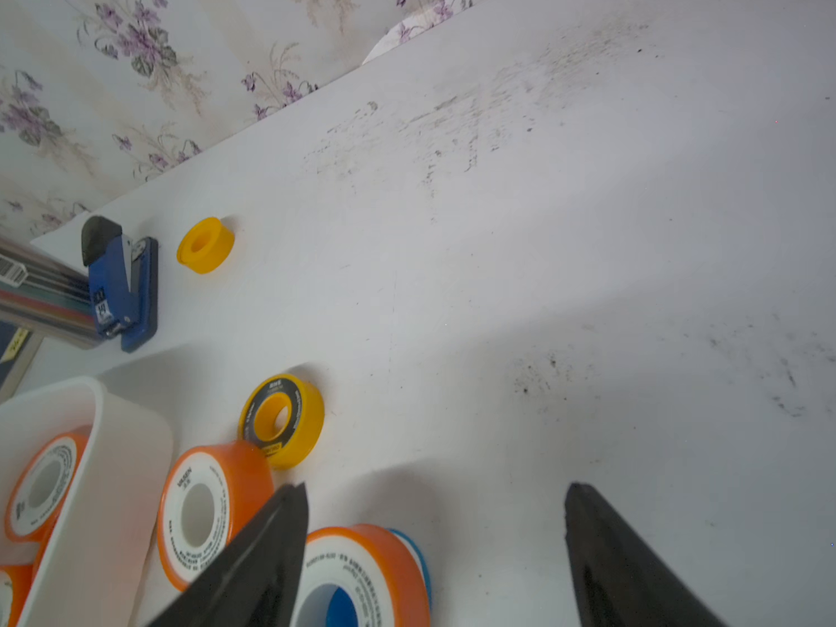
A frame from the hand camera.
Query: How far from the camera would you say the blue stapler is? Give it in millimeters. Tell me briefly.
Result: The blue stapler sits 394 mm from the camera.
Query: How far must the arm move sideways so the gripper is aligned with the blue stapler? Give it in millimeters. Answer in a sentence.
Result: Measured sideways from the fingers, the position of the blue stapler is 326 mm left.
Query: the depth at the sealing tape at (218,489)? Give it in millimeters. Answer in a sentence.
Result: Measured from the camera, the sealing tape at (218,489) is 211 mm away.
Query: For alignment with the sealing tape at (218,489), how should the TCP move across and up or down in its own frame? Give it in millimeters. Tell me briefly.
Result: Move 119 mm left and 100 mm down.
